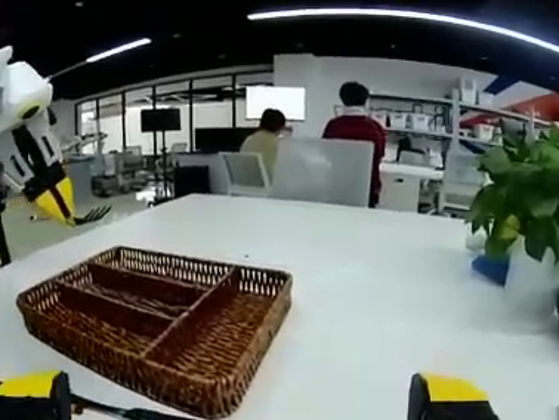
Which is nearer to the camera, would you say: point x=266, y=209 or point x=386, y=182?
Point x=266, y=209 is nearer.
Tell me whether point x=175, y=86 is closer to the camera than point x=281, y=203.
No.
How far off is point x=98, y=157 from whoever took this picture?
Close to 4.6 m.
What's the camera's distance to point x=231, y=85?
Roughly 4.9 m from the viewpoint.
